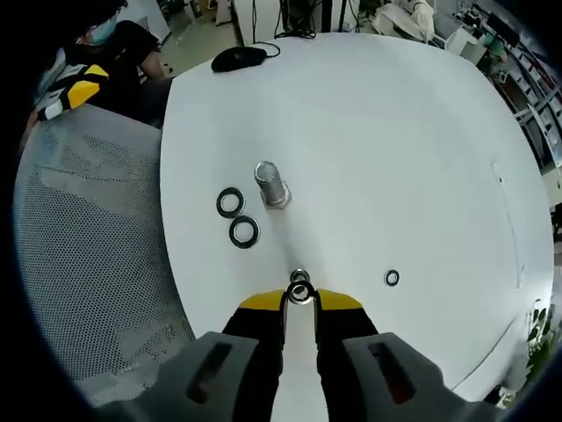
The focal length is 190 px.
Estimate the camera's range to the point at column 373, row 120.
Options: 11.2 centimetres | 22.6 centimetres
22.6 centimetres

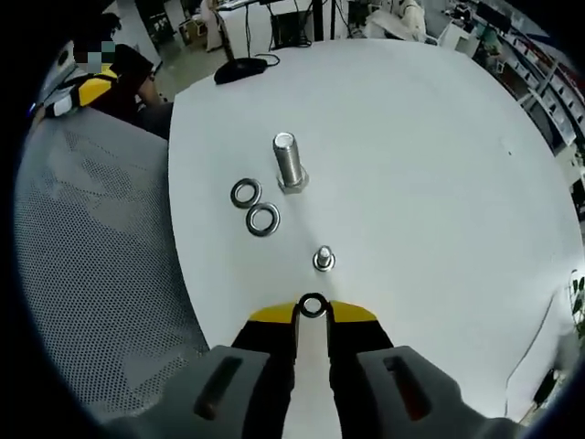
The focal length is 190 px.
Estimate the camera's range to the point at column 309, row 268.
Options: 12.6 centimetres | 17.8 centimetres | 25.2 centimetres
17.8 centimetres

